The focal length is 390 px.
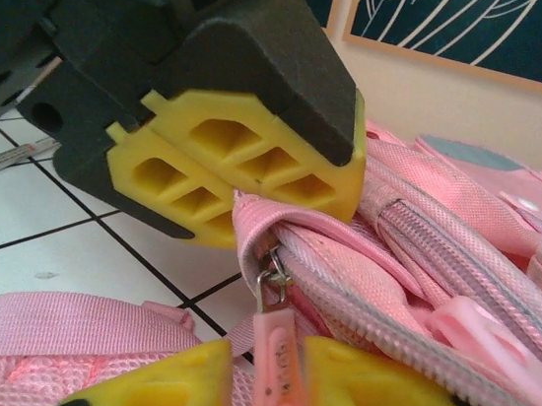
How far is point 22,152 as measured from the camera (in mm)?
302

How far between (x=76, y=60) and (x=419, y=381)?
78 millimetres

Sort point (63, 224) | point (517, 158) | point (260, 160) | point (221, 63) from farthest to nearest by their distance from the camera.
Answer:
1. point (517, 158)
2. point (63, 224)
3. point (260, 160)
4. point (221, 63)

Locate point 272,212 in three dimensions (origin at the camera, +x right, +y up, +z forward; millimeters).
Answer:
(0, -2, 81)

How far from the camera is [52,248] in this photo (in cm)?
22.2

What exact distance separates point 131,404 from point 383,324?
0.046 m

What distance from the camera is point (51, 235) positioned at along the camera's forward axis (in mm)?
233

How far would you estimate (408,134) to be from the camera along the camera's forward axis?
1.792ft

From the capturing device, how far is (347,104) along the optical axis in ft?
0.271

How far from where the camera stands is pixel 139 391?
67mm

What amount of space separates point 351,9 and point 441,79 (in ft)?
0.544

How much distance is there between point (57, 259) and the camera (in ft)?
0.706

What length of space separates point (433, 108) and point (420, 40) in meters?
0.088

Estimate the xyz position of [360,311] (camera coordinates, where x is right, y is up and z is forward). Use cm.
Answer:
(1.7, -2.0, 7.3)

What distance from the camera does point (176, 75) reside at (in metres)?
0.062

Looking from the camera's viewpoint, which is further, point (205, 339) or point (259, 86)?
point (205, 339)

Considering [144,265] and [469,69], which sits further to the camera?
[469,69]
